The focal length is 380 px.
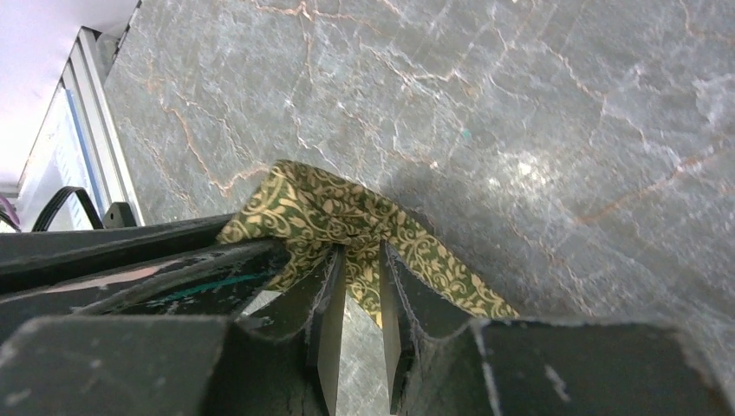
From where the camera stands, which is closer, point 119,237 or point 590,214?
point 119,237

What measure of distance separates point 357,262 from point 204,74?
19.6cm

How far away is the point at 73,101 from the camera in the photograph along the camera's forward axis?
1.339 ft

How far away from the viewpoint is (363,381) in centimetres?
18.3

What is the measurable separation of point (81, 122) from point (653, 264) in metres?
0.491

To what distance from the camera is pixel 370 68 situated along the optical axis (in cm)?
18.2

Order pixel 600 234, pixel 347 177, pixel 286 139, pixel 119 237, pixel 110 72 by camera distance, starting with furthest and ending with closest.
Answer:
pixel 110 72 > pixel 286 139 > pixel 347 177 > pixel 600 234 > pixel 119 237

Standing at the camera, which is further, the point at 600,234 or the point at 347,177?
the point at 347,177

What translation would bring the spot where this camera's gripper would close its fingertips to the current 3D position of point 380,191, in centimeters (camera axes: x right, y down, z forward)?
(0.9, -2.5, 2.9)

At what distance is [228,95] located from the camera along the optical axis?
0.248 metres

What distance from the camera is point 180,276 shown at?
9.9 centimetres

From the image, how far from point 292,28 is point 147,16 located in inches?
7.29

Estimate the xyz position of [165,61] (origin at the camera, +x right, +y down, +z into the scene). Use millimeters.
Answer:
(-161, -118, 298)

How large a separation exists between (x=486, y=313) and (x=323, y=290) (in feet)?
0.241

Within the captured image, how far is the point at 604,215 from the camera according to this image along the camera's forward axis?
0.126m

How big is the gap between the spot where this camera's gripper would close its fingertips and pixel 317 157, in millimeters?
73

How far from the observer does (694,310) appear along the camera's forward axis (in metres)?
0.113

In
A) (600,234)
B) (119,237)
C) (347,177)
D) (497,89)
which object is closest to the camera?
(119,237)

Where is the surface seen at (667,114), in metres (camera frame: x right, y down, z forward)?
(0.095, -0.030, 0.117)

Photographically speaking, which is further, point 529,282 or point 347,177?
point 347,177

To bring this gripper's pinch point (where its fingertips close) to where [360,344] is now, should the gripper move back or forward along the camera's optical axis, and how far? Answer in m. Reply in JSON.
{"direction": "forward", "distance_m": 0.035}

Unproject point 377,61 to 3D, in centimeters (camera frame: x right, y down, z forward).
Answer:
(0.6, -7.1, 18.0)

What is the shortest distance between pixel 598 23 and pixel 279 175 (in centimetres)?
12.0

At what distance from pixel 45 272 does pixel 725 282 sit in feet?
0.607

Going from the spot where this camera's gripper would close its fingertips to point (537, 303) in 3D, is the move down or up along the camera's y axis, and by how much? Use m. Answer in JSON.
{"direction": "down", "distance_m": 0.018}

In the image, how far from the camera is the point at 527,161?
0.461ft

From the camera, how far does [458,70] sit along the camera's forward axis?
0.513ft
